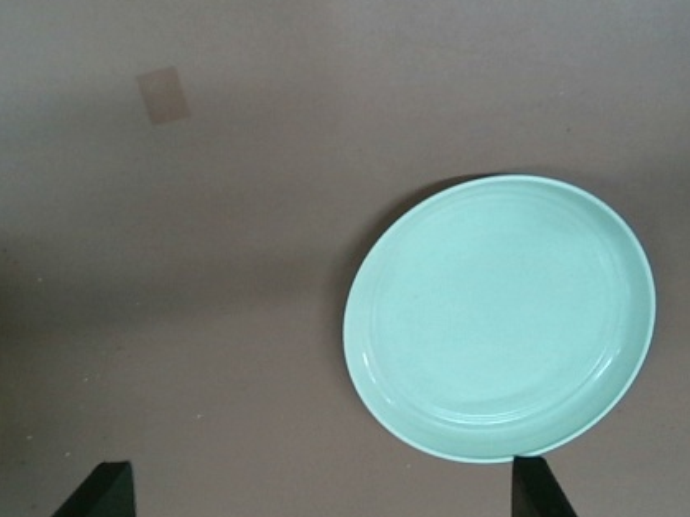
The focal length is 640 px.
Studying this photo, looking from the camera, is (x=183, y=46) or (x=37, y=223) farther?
(x=37, y=223)

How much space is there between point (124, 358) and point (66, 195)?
112mm

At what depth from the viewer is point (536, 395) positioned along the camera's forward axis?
433 mm

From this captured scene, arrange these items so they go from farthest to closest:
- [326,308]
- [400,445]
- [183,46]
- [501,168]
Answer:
[400,445], [326,308], [501,168], [183,46]

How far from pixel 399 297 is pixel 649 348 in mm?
184

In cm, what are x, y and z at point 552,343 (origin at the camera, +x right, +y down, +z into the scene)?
(13.8, 5.6, 42.2)

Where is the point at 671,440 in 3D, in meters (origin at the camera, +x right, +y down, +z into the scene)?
(0.239, 0.133, 0.462)

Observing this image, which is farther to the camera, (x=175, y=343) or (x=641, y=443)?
(x=641, y=443)

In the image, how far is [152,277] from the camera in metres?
0.41

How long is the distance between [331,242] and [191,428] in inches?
6.48

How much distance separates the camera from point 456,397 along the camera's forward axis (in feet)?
1.42

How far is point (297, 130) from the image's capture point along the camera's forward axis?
1.239ft

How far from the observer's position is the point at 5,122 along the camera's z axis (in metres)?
0.37

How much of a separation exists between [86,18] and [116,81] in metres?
0.04

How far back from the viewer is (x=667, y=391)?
448 millimetres

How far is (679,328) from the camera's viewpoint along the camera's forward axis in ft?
1.42

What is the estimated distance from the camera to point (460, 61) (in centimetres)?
36.7

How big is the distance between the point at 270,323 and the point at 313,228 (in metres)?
0.07

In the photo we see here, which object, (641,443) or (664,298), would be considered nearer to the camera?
(664,298)

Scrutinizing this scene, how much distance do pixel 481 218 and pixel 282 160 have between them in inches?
4.96

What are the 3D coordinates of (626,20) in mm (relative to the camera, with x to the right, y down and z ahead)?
(165, -140, 362)

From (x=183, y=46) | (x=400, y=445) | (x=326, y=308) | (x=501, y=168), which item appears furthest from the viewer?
(x=400, y=445)

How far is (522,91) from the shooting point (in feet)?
1.23
